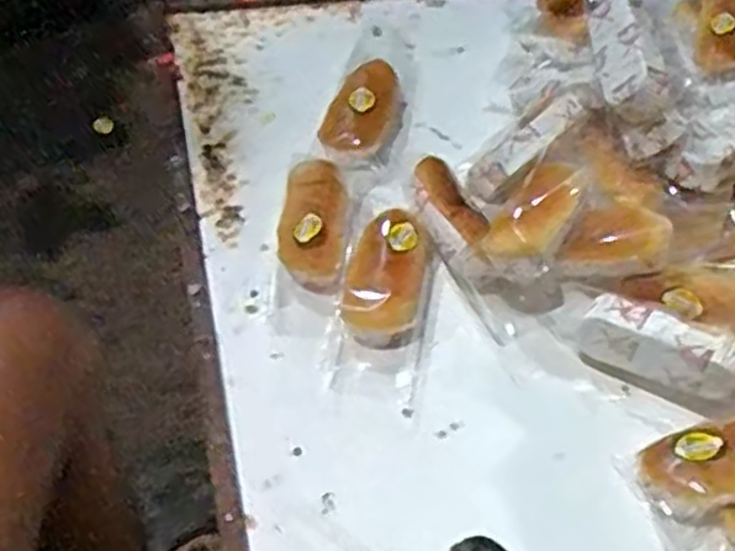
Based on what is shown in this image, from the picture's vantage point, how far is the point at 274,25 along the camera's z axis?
1016 millimetres

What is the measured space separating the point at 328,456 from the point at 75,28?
103.4cm

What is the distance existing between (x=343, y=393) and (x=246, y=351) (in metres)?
0.098

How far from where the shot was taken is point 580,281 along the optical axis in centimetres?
74.4

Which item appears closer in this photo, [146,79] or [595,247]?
[595,247]

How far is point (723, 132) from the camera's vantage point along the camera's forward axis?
2.613ft

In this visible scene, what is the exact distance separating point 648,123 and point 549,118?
0.094 m

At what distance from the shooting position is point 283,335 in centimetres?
75.5

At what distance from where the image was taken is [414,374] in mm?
736

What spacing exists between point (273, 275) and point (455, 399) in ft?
0.705

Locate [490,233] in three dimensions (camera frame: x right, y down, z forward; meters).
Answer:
(0.114, -0.038, 0.748)

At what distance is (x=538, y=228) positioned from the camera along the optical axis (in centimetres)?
72.2

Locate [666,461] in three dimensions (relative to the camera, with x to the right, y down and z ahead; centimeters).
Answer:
(24.1, 15.0, 64.6)

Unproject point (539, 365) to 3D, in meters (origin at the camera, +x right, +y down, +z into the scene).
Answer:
(0.160, 0.084, 0.748)

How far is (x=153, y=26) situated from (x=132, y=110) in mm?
160

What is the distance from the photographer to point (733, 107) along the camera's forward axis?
82.1cm

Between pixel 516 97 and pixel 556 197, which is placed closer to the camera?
pixel 556 197

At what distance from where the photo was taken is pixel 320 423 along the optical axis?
0.705 m

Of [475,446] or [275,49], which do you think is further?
[275,49]

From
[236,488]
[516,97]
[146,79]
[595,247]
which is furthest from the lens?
[146,79]

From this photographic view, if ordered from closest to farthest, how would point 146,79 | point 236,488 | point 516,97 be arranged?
1. point 236,488
2. point 516,97
3. point 146,79

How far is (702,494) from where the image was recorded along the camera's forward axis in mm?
620

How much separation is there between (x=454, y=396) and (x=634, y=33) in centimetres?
38.1
